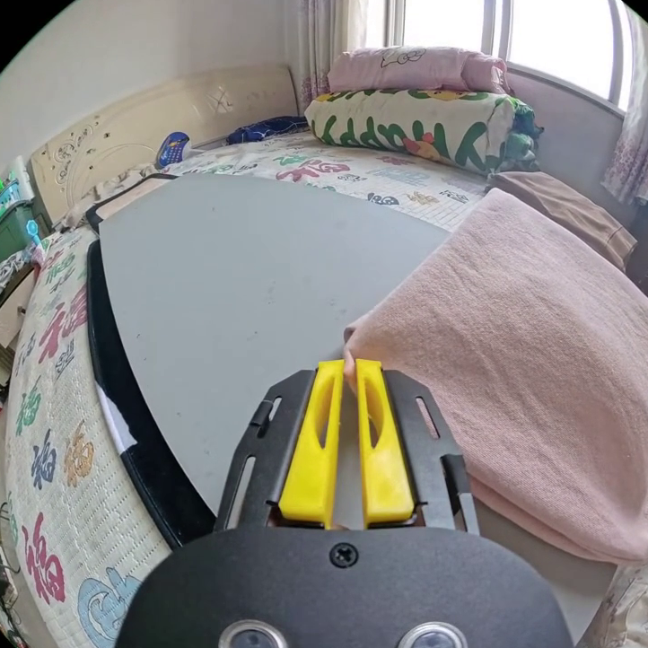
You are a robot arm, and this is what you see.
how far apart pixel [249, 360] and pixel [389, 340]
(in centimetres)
14.1 cm.
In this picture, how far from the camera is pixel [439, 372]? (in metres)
0.163 m.
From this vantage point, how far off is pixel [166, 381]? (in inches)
9.3 in.
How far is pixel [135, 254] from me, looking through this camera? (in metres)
0.469 m.
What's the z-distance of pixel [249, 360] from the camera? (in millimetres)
246 mm.
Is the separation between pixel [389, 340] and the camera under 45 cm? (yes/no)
Yes.
